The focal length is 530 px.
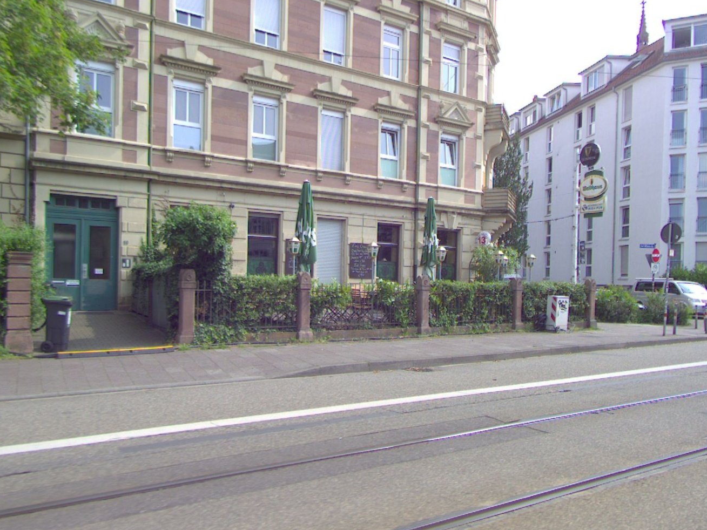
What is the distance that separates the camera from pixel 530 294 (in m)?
16.1

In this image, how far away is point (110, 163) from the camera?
48.3 feet

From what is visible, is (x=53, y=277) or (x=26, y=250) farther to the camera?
(x=53, y=277)

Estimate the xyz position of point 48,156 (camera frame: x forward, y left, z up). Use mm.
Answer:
(13906, 8134, 2772)

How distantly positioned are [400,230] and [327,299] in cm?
918

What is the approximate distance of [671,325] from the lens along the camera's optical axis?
61.0 feet

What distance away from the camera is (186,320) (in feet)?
33.9

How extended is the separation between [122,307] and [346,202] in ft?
27.9

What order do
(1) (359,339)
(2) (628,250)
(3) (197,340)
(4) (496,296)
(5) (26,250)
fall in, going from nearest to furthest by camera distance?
(5) (26,250)
(3) (197,340)
(1) (359,339)
(4) (496,296)
(2) (628,250)

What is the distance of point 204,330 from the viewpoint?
34.6 ft

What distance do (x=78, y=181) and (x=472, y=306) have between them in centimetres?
1154

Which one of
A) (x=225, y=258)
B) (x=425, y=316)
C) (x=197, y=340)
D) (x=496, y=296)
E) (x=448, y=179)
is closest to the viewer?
(x=197, y=340)

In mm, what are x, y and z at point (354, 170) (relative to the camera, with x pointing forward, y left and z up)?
(19629, -11, 3328)

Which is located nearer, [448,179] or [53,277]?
[53,277]

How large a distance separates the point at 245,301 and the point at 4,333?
4407 millimetres

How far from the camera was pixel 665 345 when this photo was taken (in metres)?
13.3

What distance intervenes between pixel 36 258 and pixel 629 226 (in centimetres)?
3787

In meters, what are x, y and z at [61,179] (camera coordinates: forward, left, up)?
(14.26, 8.01, 2.24)

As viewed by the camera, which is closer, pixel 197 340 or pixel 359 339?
pixel 197 340

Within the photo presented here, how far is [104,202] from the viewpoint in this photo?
54.2 feet

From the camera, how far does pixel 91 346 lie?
355 inches

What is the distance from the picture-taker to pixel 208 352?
373 inches

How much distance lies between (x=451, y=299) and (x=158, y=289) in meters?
7.69
